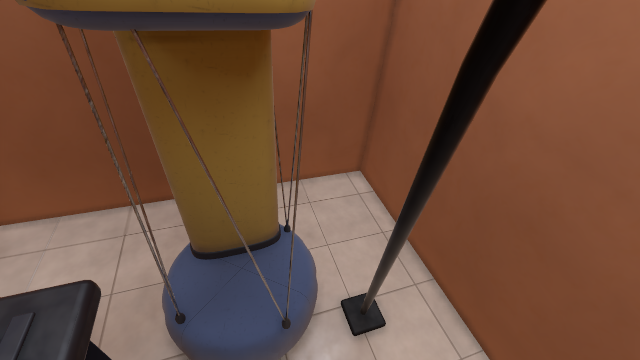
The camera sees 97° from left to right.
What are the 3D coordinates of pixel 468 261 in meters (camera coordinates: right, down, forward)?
(0.553, 0.303, 1.053)

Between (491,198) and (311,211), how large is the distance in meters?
0.861

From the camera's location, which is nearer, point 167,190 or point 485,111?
point 485,111

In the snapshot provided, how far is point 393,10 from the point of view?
4.108ft

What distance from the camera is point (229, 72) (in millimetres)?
644

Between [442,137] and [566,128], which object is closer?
[442,137]

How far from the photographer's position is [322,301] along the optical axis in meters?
1.146

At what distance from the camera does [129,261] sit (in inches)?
47.95

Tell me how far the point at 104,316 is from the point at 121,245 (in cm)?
32.9

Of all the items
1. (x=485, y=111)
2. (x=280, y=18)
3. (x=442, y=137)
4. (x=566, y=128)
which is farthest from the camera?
(x=485, y=111)

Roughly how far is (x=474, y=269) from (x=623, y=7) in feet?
2.683

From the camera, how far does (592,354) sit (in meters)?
0.705

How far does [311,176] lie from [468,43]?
1061 mm

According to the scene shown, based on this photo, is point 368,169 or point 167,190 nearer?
point 167,190

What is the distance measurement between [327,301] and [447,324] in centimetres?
47.8

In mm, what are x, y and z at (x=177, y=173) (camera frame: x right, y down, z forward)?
(-391, -18, 777)

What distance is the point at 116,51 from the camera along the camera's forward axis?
103.0cm

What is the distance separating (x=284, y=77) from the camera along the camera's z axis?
50.69 inches

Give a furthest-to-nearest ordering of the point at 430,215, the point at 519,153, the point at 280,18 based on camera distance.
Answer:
the point at 430,215 → the point at 519,153 → the point at 280,18

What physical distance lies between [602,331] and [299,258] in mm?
847

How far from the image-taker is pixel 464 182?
101.4 cm

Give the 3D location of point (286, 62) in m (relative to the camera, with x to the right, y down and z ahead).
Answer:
(-0.148, -0.518, 1.248)

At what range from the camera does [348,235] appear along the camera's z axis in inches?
55.76
